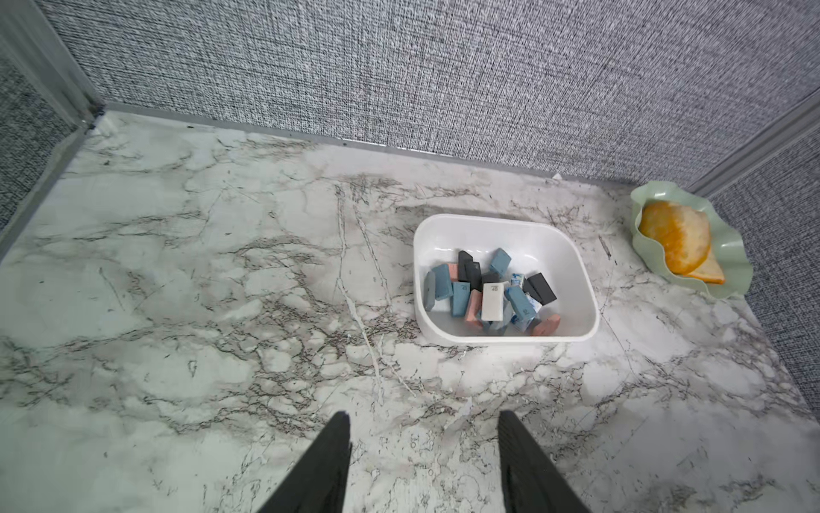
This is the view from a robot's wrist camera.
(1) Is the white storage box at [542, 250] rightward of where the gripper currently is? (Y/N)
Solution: Y
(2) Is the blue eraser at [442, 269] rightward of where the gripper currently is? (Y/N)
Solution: Y
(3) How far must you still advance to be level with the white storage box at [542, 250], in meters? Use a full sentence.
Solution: For the fingertips to be even with the white storage box at [542, 250], the arm must advance 0.336 m.
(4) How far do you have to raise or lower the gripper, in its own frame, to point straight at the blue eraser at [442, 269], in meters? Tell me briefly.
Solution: It's 0.100 m down in the gripper's frame.
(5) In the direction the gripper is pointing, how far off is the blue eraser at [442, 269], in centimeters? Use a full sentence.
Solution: Only counting the approach direction, the blue eraser at [442, 269] is forward of the fingertip plane by 28.4 cm.
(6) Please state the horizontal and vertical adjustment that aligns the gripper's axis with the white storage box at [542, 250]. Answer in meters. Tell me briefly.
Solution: You'd move 0.189 m to the right and 0.096 m down.
